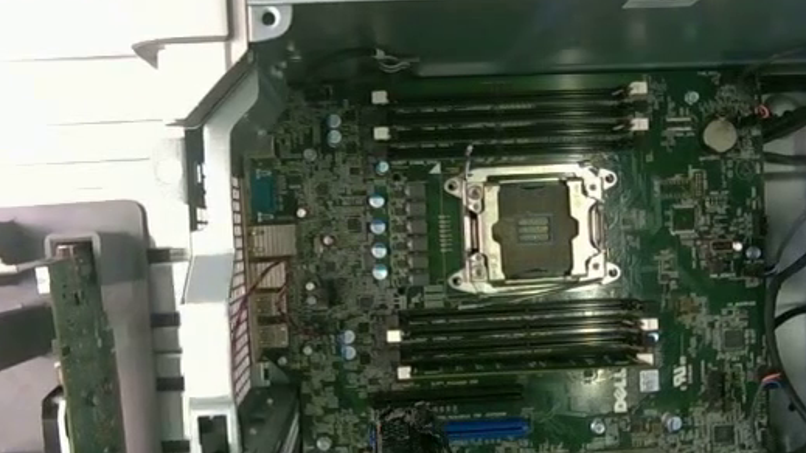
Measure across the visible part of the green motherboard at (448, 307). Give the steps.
True size ≈ 30.3 cm
Edges: (252, 307), (760, 307)
Size in pixels = 760 − 252 = 508 px
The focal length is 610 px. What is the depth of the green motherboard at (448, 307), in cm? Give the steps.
Depth = focal length × true size / size in pixels = 610 × 30.3 / 508 = 36.4 cm
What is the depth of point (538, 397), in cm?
36.6
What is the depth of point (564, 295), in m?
0.362
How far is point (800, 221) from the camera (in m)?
0.373
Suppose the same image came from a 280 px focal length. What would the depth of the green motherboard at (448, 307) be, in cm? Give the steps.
Depth = focal length × true size / size in pixels = 280 × 30.3 / 508 = 16.7 cm
